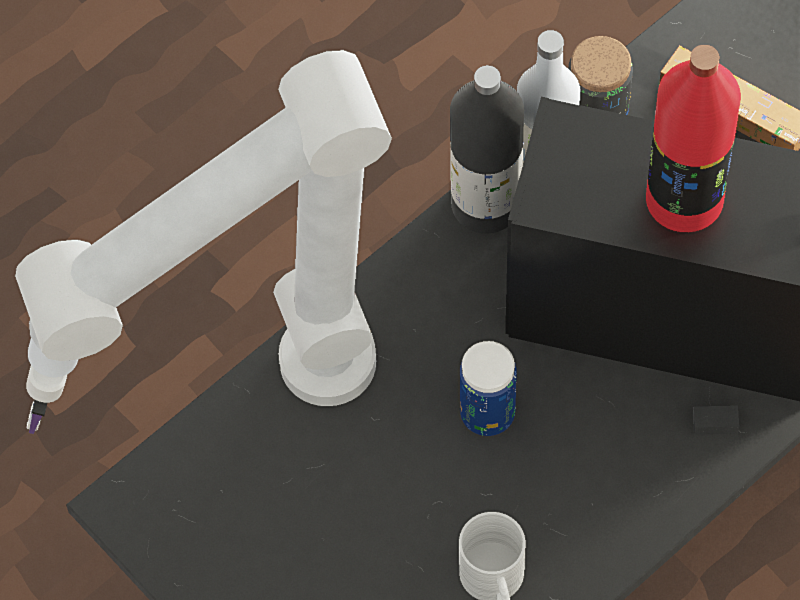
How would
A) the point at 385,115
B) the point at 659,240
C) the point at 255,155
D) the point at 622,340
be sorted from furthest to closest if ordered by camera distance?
the point at 385,115, the point at 622,340, the point at 659,240, the point at 255,155

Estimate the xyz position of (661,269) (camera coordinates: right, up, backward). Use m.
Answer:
(0.296, 0.035, -3.235)

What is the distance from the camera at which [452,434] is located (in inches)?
135.61

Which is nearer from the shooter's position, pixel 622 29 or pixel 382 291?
pixel 382 291

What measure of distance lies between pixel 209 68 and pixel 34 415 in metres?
1.322

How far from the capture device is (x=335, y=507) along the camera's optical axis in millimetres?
3407

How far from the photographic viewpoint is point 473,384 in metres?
3.320

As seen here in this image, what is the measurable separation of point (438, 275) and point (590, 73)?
1.024ft

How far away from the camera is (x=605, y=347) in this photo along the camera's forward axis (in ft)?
11.338

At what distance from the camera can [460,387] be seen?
3.375m

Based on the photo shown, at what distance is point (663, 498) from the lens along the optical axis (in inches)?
133.94

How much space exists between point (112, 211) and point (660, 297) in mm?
1283

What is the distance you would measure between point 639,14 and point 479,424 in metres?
1.248

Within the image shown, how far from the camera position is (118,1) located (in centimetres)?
450.2

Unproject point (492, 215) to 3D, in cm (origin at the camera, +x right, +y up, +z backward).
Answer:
(11.4, 10.4, -351.9)

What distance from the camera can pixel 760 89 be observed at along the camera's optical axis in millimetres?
3598

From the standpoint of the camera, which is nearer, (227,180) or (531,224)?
(227,180)
